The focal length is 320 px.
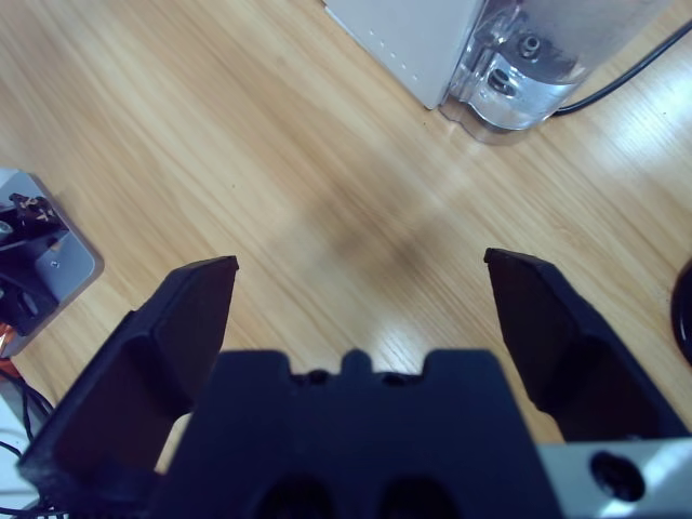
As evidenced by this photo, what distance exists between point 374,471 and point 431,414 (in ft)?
0.04

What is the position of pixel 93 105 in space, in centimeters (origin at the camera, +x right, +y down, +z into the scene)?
(-21.6, -14.0, 25.9)

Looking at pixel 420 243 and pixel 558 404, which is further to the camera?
pixel 420 243

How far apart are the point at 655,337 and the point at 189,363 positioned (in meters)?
0.32

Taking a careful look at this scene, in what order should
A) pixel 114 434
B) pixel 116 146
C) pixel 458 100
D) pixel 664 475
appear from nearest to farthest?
1. pixel 664 475
2. pixel 114 434
3. pixel 458 100
4. pixel 116 146

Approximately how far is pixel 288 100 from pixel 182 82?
0.291ft

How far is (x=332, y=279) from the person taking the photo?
0.808 ft

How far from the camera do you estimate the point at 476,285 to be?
245mm

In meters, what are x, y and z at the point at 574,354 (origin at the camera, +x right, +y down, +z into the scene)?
(0.051, 0.018, 0.074)

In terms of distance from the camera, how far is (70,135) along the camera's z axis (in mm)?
258

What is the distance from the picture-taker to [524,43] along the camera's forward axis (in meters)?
0.16

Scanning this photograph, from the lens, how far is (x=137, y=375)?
0.07 meters

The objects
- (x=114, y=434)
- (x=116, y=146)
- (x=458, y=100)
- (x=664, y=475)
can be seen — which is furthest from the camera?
(x=116, y=146)

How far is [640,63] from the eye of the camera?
254 millimetres

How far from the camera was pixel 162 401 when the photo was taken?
8.1 cm

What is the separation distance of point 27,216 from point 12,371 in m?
0.13

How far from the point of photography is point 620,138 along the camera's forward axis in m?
0.25

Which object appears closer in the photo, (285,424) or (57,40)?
(285,424)

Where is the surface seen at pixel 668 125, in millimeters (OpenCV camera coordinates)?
(256, -121, 253)

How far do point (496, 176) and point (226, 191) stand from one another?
0.697ft

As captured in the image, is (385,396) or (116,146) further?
(116,146)

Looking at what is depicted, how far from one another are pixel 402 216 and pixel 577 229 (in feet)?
0.45

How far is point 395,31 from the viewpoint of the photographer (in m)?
0.22
